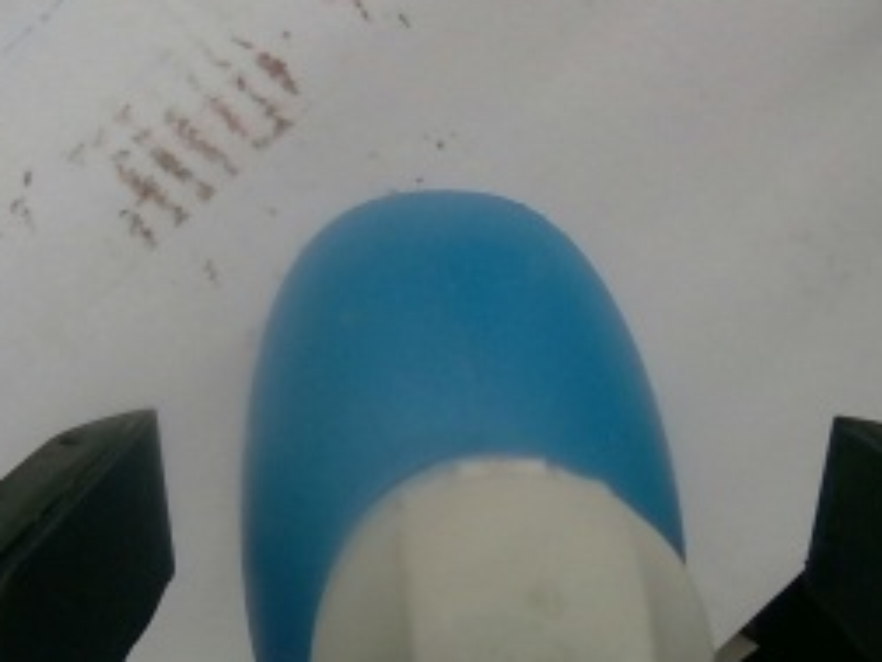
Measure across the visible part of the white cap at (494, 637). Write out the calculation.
True span ≈ 3.1 cm
Edges: (316, 637), (708, 637)
Span in the image = 708 - 316 = 392 px
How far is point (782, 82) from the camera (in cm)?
25.1
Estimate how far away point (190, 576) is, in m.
0.24
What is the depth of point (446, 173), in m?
0.24
